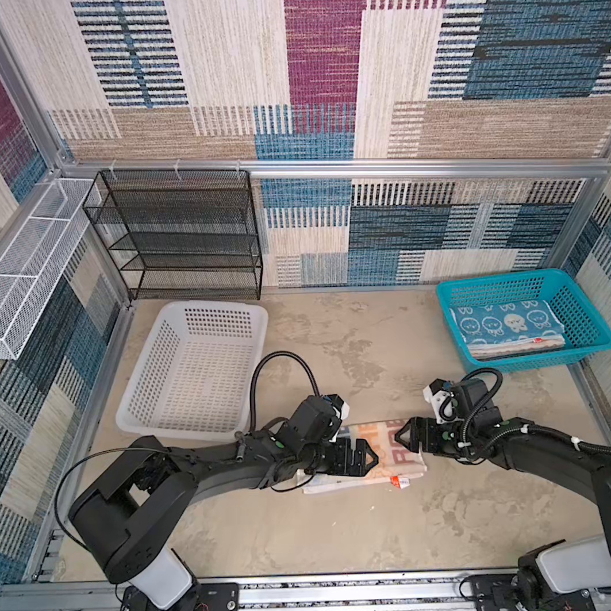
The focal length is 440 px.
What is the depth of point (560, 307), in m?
1.115
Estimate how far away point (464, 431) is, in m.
0.719
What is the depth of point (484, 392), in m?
0.741
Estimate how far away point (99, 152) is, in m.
0.937
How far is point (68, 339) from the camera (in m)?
0.993
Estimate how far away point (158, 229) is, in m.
1.106
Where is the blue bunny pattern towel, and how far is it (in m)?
(514, 325), 1.099 m
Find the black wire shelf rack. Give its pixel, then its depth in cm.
(171, 233), 111.9 cm
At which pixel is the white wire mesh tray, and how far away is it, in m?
(52, 230), 0.871 m
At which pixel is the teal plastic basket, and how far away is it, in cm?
(585, 332), 104.3 cm
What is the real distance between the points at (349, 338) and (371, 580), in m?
0.546
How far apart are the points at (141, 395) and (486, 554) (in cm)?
75.5
